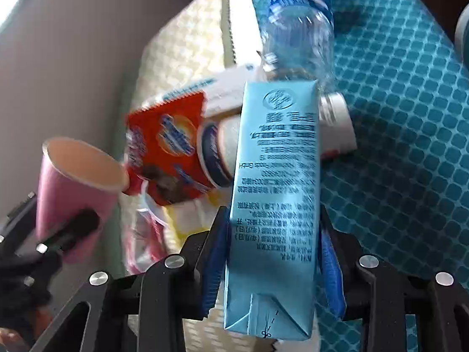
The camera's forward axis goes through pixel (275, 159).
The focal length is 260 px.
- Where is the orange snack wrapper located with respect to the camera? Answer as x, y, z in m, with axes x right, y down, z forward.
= (-0.085, 0.007, 0.190)
